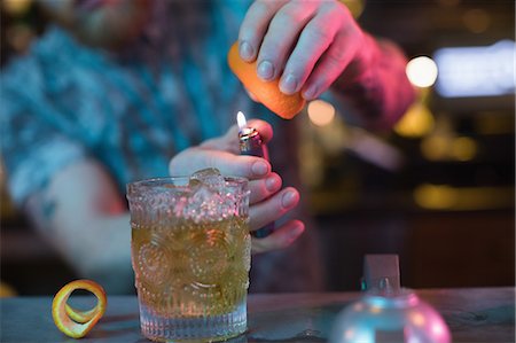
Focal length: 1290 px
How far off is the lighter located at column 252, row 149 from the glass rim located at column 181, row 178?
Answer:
5.7 centimeters or so.
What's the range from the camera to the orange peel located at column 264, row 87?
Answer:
94.2 centimeters, roughly.
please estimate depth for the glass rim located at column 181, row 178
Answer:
Close to 90.3 centimeters.
